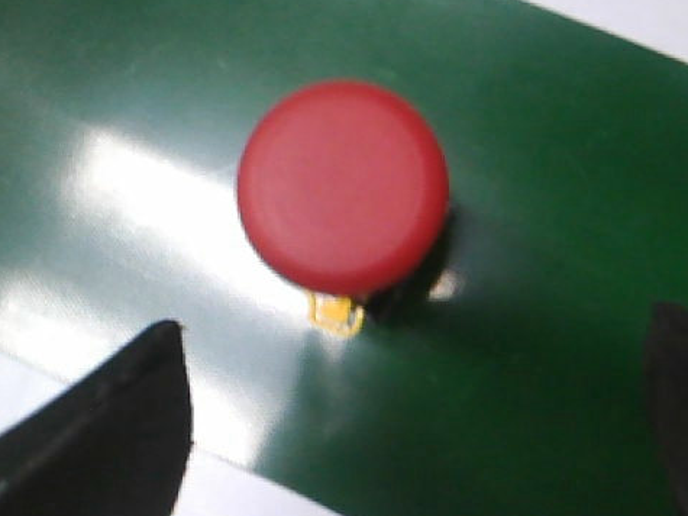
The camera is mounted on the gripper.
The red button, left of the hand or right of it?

left

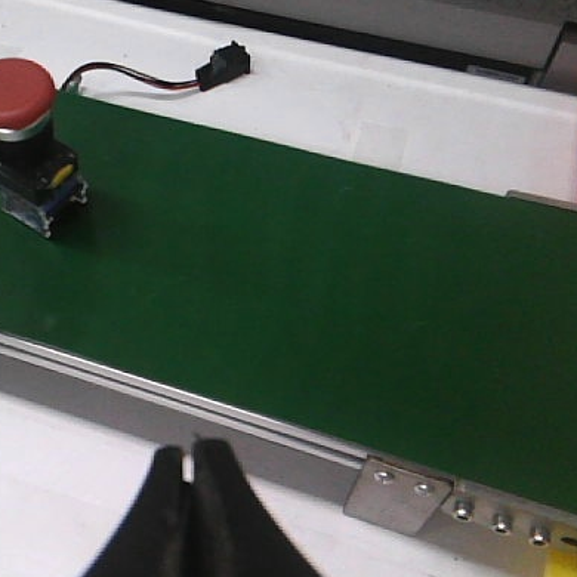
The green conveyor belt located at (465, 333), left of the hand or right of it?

right

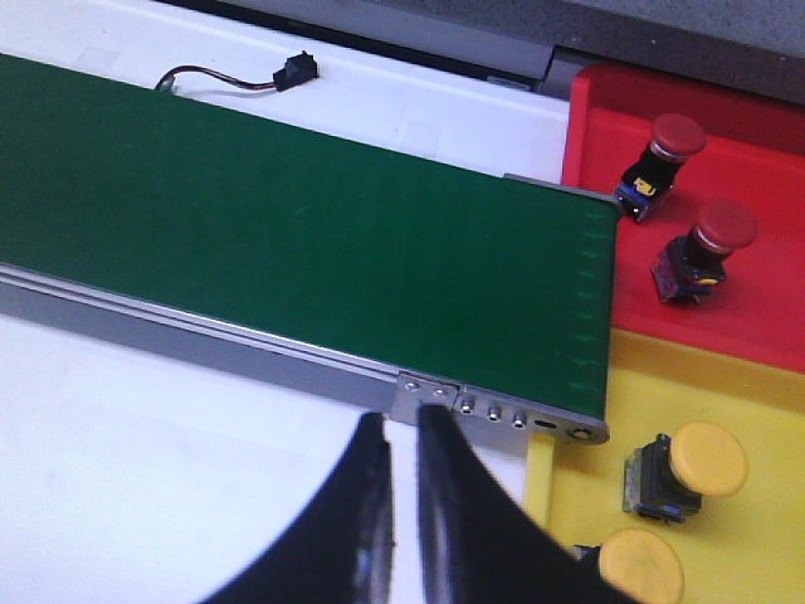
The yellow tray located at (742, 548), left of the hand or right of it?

right

